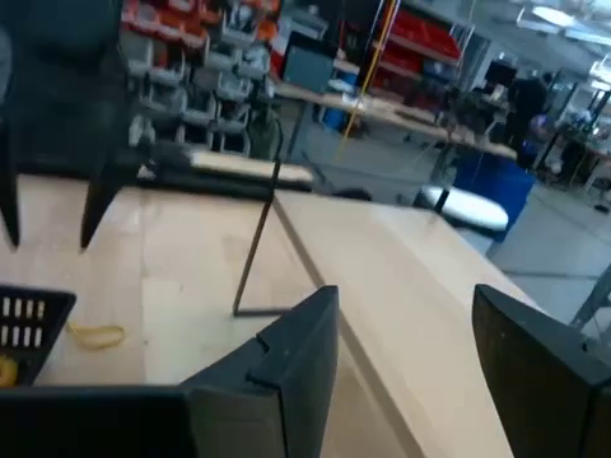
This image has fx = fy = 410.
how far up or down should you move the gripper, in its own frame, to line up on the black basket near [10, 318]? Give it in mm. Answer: Down: 113 mm
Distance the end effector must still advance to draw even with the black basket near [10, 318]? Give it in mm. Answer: 165 mm
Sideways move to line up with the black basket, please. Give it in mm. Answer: Left: 274 mm
